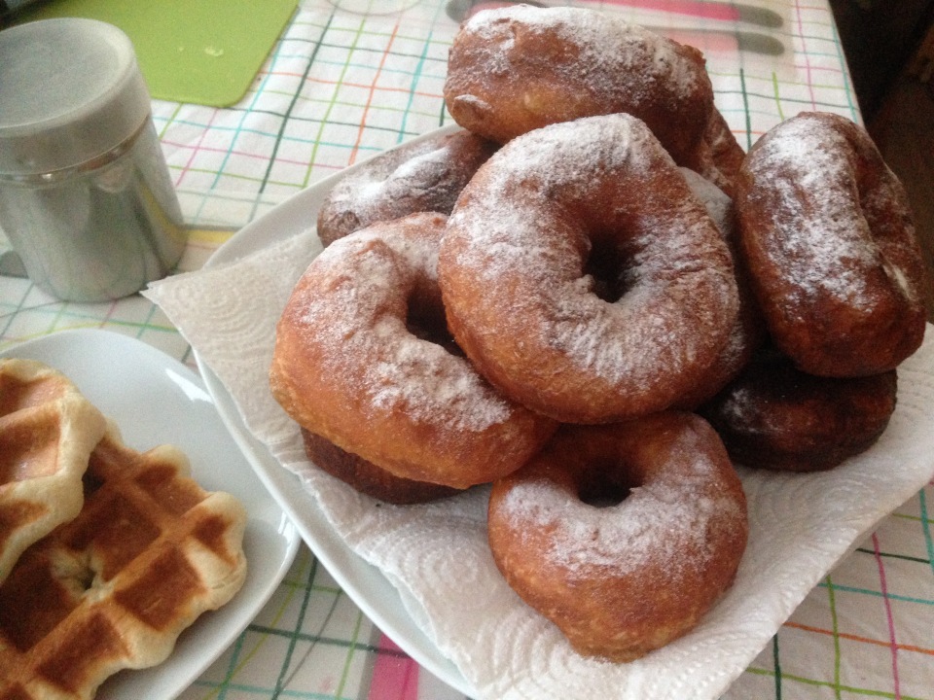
the camera and the donut @ (587, 274) less than 6.2 inches apart?
1: Yes 2: No
Answer: 2
What depth does the camera see the surface at (761, 169) at?
1: 15.2 inches 2: 33.3 inches
Answer: 1
What depth does the camera see the surface at (628, 157) at?
1: 14.8 inches 2: 9.4 inches 3: 6.0 inches
Answer: 1
Under 20 inches from the camera, the surface at (824, 321)?
1: Yes 2: No
Answer: 1
